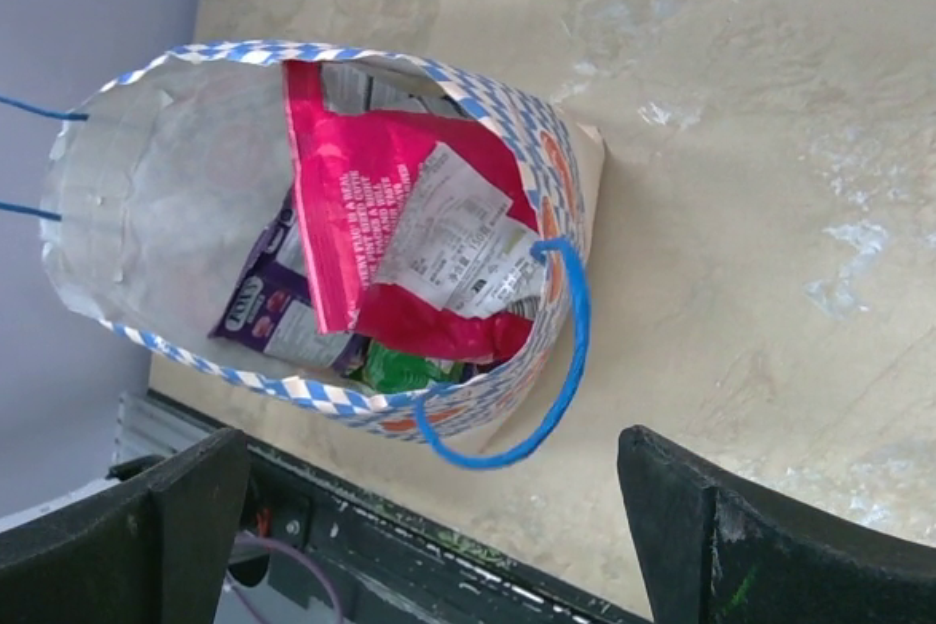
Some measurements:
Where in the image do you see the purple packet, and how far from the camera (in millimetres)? (260,313), 456 mm
